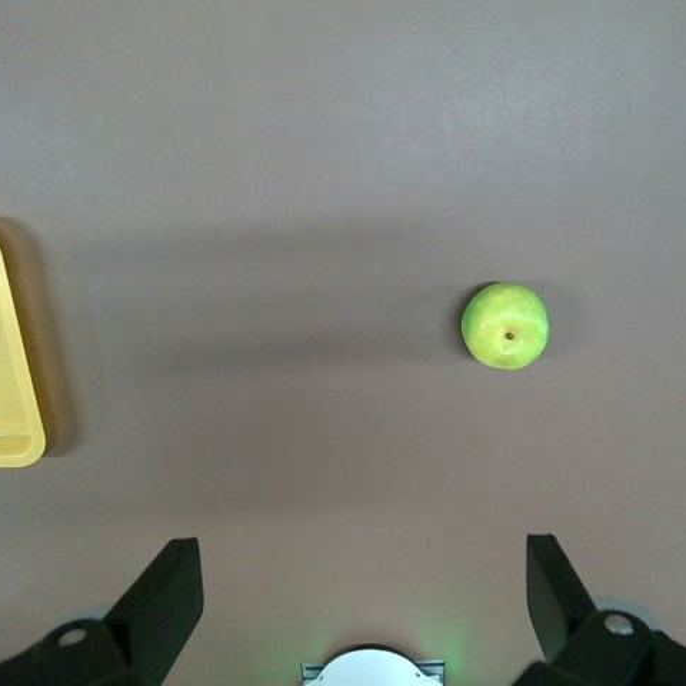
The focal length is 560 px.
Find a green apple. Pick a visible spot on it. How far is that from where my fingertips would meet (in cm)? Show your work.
Where the fingertips would meet: at (364, 546), depth ≈ 16.4 cm
Green apple: at (503, 322), depth ≈ 50.2 cm
Ahead = object depth − fingertip depth = 50.2 − 16.4 = 33.8 cm
Right of the fingertips ≈ 10.4 cm
Down from the fingertips ≈ -8.1 cm
Distance = √(ahead² + right² + down²) = √(33.8² + 10.4² + (-8.1)²) = 36.3 cm
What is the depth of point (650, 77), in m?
0.495
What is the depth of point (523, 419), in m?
0.603
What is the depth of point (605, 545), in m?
0.655
